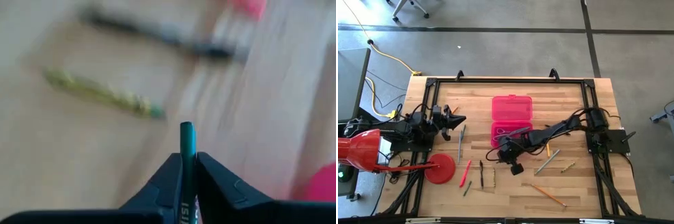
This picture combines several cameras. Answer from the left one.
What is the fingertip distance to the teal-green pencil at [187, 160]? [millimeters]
Around 13 millimeters, I'd say.
